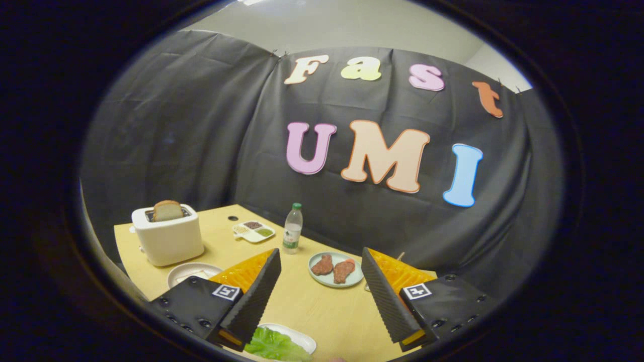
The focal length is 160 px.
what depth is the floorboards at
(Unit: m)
not visible

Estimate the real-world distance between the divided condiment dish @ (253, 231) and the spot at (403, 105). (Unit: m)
approx. 0.917 m

